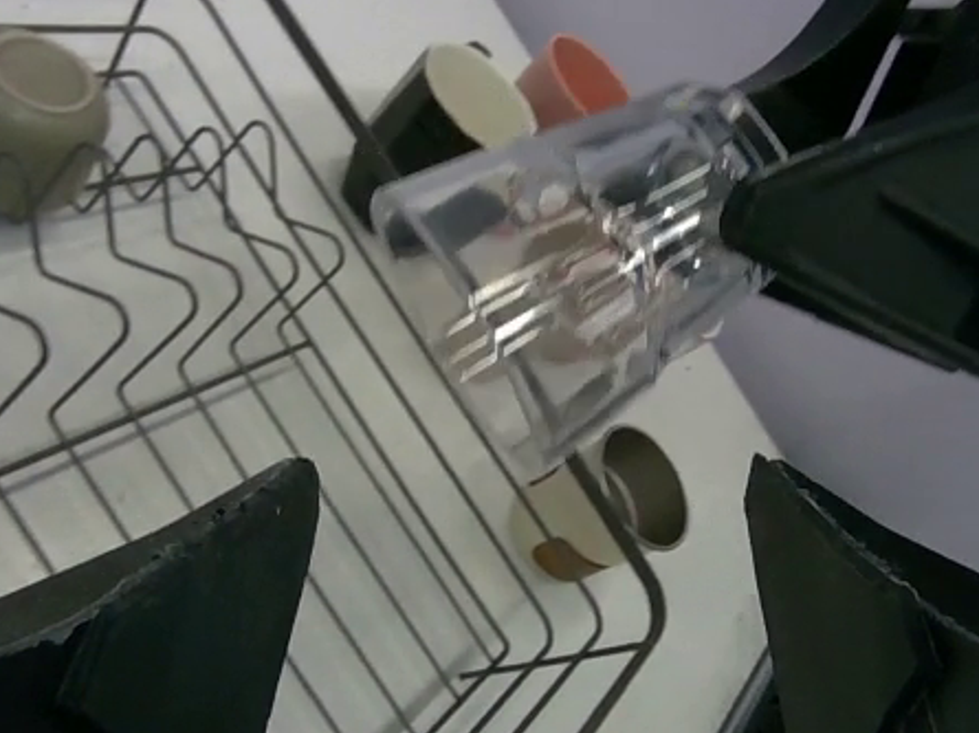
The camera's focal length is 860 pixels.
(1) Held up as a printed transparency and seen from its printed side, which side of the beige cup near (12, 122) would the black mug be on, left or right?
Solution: right
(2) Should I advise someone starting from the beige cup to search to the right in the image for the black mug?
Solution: yes
